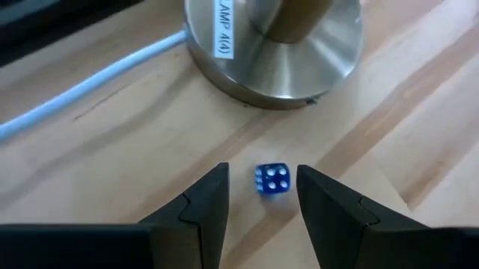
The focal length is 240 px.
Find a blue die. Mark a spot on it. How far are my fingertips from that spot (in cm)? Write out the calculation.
Where the fingertips would meet: pixel (263, 178), depth ≈ 11.0 cm
Blue die: pixel (272, 180), depth ≈ 11.3 cm
Ahead = object depth - fingertip depth = 11.3 - 11.0 = 0.3 cm
Right of the fingertips ≈ 0.5 cm
Down from the fingertips ≈ 0.2 cm
Total distance = √(ahead² + right² + down²) = √(0.3² + 0.5² + 0.2²) = 0.6 cm
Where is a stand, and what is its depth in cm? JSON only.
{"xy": [273, 45], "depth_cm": 11.8}
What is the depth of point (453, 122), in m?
0.153
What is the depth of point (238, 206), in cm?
11.8
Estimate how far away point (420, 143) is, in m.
0.145
